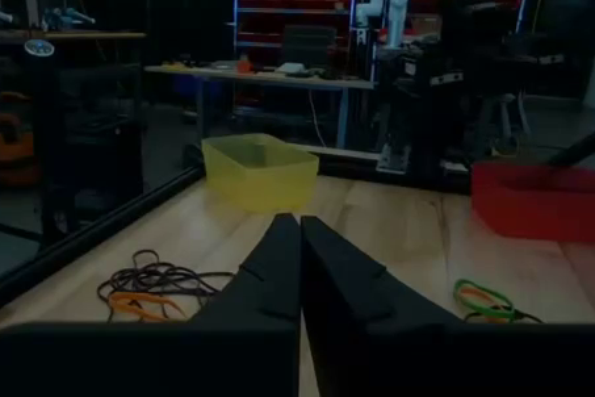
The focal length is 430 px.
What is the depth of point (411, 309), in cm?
6.1
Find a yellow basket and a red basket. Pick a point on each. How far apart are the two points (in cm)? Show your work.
Yellow basket: at (259, 171), depth ≈ 60.1 cm
Red basket: at (572, 205), depth ≈ 52.7 cm
Offset in the image plane ≈ 39.5 cm
Depth offset = 60.1 - 52.7 = 7.4 cm
Total distance = √(offset in the image plane² + depth offset²) = √(39.5² + 7.4²) = 40.2 cm
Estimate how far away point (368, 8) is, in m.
2.36
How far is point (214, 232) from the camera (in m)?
0.54
